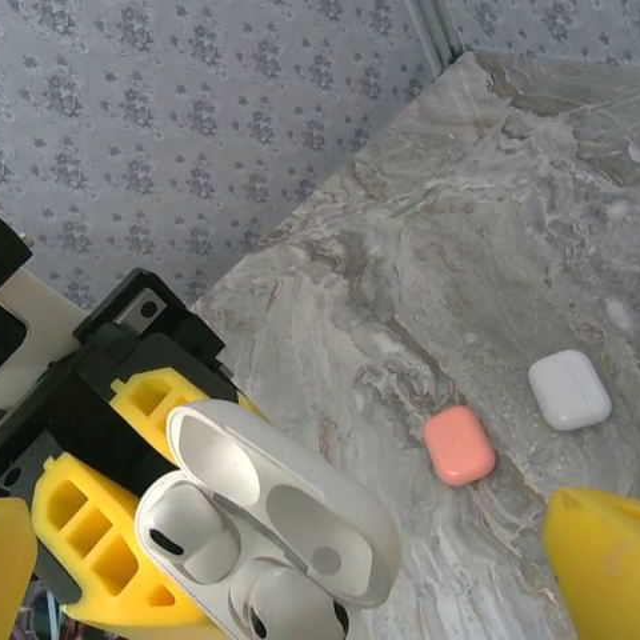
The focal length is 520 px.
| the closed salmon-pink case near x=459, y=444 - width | 4 centimetres |
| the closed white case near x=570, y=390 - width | 4 centimetres |
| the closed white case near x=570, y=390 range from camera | 37 centimetres |
